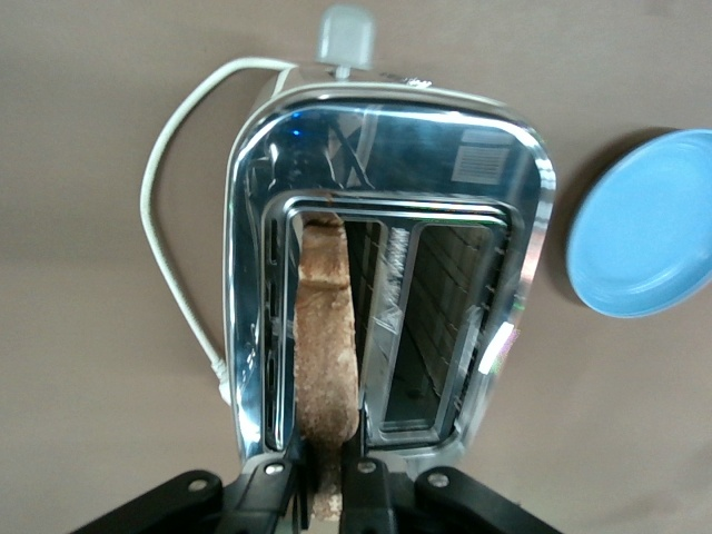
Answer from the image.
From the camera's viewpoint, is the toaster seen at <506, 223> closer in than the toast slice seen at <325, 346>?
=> No.
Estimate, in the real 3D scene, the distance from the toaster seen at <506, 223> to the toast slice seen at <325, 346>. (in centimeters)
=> About 12.1 cm.
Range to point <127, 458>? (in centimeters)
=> About 47.2 cm.
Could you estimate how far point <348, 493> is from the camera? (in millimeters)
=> About 104 mm.
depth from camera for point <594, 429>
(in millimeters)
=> About 591 mm.
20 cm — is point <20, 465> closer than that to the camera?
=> No.
